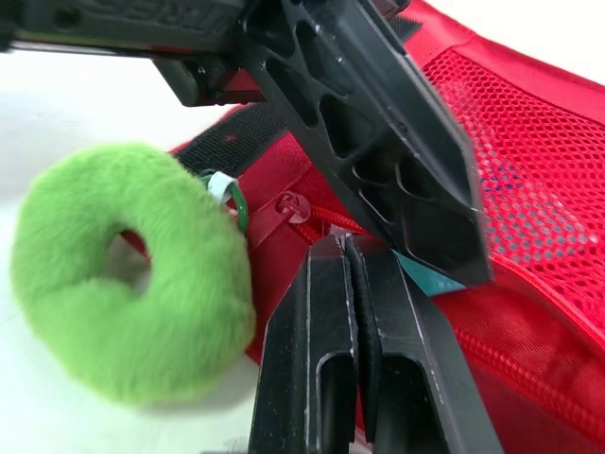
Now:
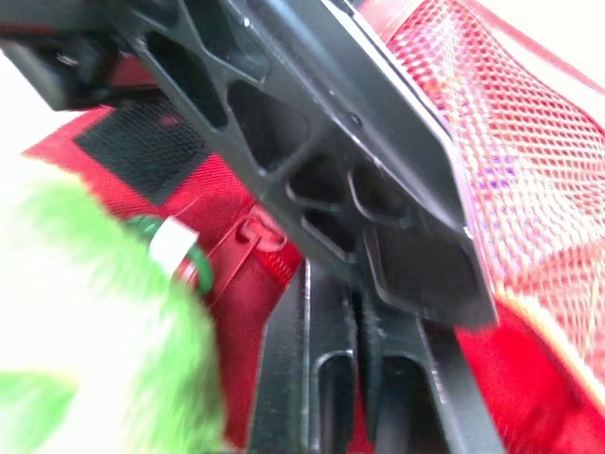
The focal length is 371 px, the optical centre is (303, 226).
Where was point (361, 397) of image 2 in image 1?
on the gripper
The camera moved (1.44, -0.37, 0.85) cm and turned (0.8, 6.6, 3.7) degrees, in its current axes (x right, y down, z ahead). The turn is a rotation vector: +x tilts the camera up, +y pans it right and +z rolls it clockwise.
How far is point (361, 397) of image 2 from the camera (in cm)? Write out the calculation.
Match in image 1: it moves with the camera, so can't triangulate
Estimated depth ≈ 6.7 cm
